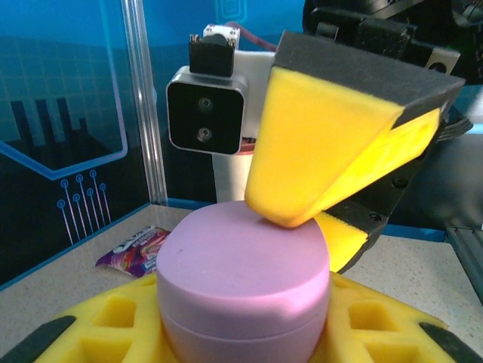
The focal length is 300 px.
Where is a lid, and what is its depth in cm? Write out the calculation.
Position in the image: (240, 276)
Opposite edges: (157, 269), (328, 269)
Apparent size = 328 - 157 = 171 px
Actual size ~ 3.4 cm
Depth = focal length * actual size / apparent size = 300 * 3.4 / 171 = 6.0 cm
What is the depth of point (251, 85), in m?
0.155
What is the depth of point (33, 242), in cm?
56.1
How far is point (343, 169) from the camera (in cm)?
6.7
